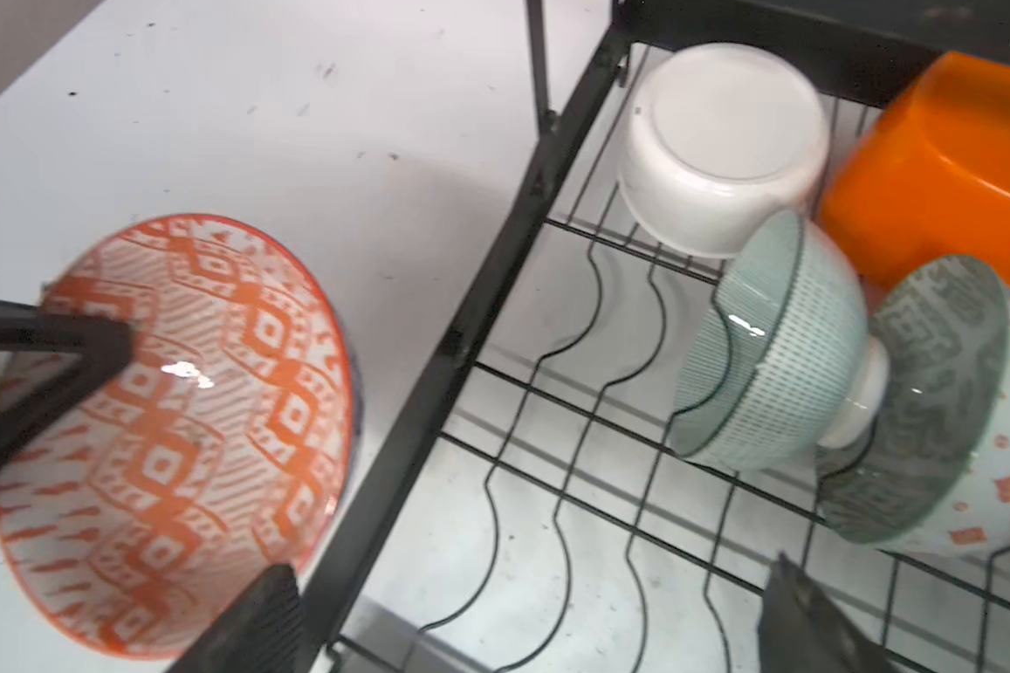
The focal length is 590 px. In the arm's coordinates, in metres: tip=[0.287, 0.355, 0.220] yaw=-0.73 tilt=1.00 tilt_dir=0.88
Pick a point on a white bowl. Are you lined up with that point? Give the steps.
White bowl: at (728, 129)
Where the gripper would land if lowered vertically: (553, 612)
Offset right in the picture ≈ 0.097 m
Offset up in the picture ≈ 0.196 m
Picture right, in the arm's axes = (cos(yaw), sin(yaw)) = (cos(-0.73), sin(-0.73)) = (0.745, -0.667)
Picture up, in the arm's axes = (-sin(yaw), cos(yaw)) = (0.667, 0.745)
Move = offset right × picture right + offset up × picture up = 0.097 × (0.745, -0.667) + 0.196 × (0.667, 0.745) = (0.203, 0.081) m
New position = tip + move = (0.287, 0.355) + (0.203, 0.081) = (0.490, 0.436) m
Length of the move = √(0.203² + 0.081²) = 0.219 m
Lined up (within 0.02 m)? 0.219 ≥ 0.02, so no
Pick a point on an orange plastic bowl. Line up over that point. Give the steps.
Orange plastic bowl: at (990, 166)
Where the gripper would land if lowered vertically: (553, 612)
Offset right in the picture ≈ 0.192 m
Offset up in the picture ≈ 0.150 m
Picture right, in the arm's axes = (cos(yaw), sin(yaw)) = (cos(-0.73), sin(-0.73)) = (0.745, -0.667)
Picture up, in the arm's axes = (-sin(yaw), cos(yaw)) = (0.667, 0.745)
Move = offset right × picture right + offset up × picture up = 0.192 × (0.745, -0.667) + 0.150 × (0.667, 0.745) = (0.243, -0.016) m
New position = tip + move = (0.287, 0.355) + (0.243, -0.016) = (0.530, 0.339) m
Length of the move = √(0.243² + (-0.016)²) = 0.244 m
Lined up to begin with (within 0.02 m)? 0.244 ≥ 0.02, so no
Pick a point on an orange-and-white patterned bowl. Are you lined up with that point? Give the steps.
Orange-and-white patterned bowl: at (181, 483)
Where the gripper would land if lowered vertically: (553, 612)
Offset right in the picture ≈ -0.127 m
Offset up in the picture ≈ 0.037 m
Picture right, in the arm's axes = (cos(yaw), sin(yaw)) = (cos(-0.73), sin(-0.73)) = (0.745, -0.667)
Picture up, in the arm's axes = (-sin(yaw), cos(yaw)) = (0.667, 0.745)
Move = offset right × picture right + offset up × picture up = -0.127 × (0.745, -0.667) + 0.037 × (0.667, 0.745) = (-0.070, 0.112) m
New position = tip + move = (0.287, 0.355) + (-0.070, 0.112) = (0.217, 0.467) m
Length of the move = √((-0.070)² + 0.112²) = 0.132 m
Lined up (within 0.02 m)? 0.132 ≥ 0.02, so no
